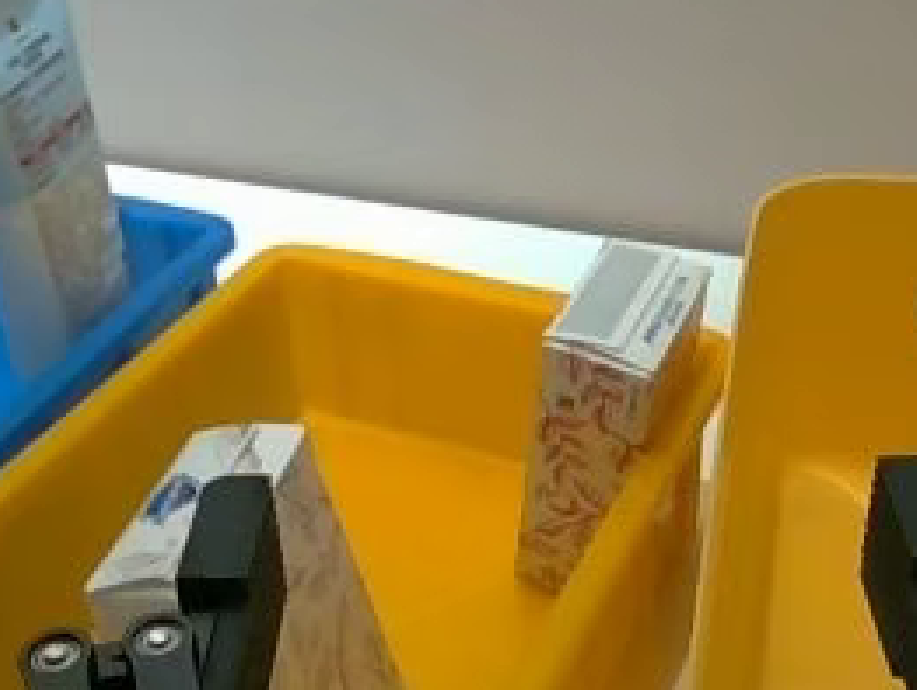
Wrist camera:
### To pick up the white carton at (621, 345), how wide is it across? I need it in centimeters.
3.3 centimetres

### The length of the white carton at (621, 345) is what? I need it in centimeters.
9.9 centimetres

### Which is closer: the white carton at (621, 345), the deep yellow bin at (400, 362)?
the white carton

